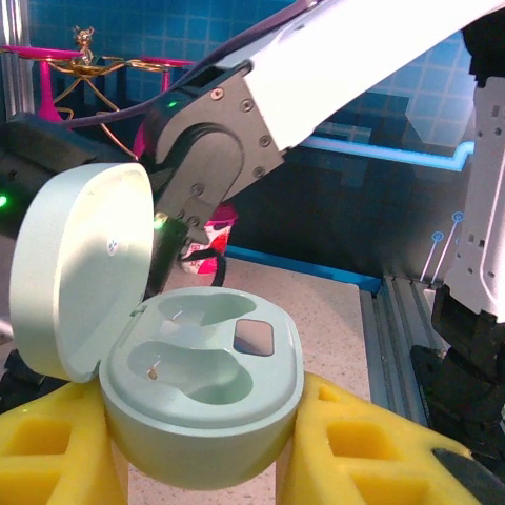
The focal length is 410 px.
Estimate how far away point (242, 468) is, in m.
0.076
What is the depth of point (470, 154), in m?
0.608
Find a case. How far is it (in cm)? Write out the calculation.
Position in the image: (196, 405)
Edges: (29, 209), (274, 458)
Apparent span = sqrt((274 - 29)**2 + (458 - 209)**2) = 349 px
True span ~ 6.5 cm
Distance = focal length * true span / apparent span = 410 * 6.5 / 349 = 7.6 cm
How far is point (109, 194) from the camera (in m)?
0.089
